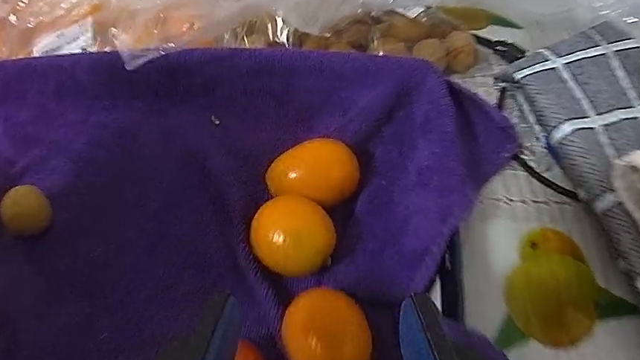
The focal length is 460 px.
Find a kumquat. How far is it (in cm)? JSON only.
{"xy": [325, 335], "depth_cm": 15.3}
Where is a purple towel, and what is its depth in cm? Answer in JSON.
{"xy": [132, 144], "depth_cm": 24.6}
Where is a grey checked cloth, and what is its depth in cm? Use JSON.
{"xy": [593, 98], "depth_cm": 21.4}
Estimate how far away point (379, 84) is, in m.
0.231
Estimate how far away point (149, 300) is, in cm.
18.9
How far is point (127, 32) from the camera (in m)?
0.260
